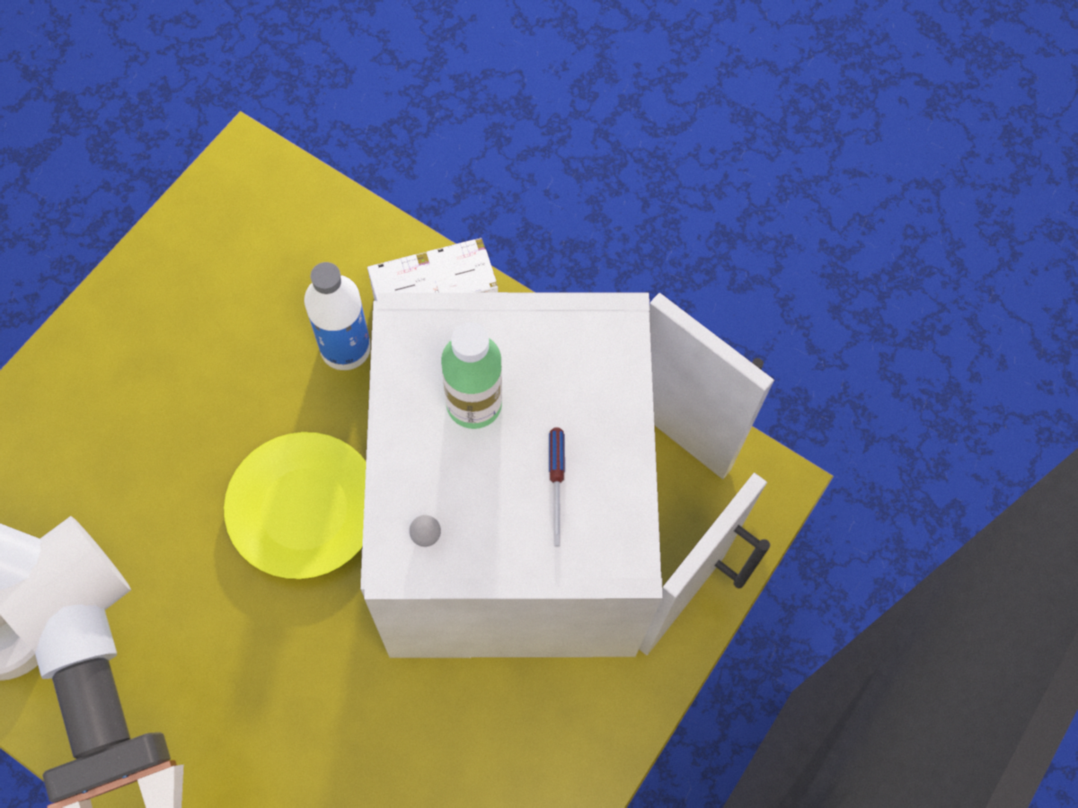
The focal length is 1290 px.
Query: What's the distance from my viewpoint to the ball at pixel x=425, y=531? (in m) Roughly is fine. Answer in a sentence.
Result: The picture puts the ball at pixel x=425, y=531 at a depth of 1.1 m.
Query: What's the distance from my viewpoint to the plate at pixel x=298, y=505? (in m) Roughly is fine. Answer in a sentence.
Result: The picture puts the plate at pixel x=298, y=505 at a depth of 1.4 m.
Query: What's the distance from my viewpoint to the bottle at pixel x=337, y=318? (in m) Roughly is fine. Answer in a sentence.
Result: The picture puts the bottle at pixel x=337, y=318 at a depth of 1.3 m.
Query: What's the distance from my viewpoint to the screwdriver at pixel x=556, y=476? (in m) Roughly is fine. Answer in a sentence.
Result: The picture puts the screwdriver at pixel x=556, y=476 at a depth of 1.1 m.
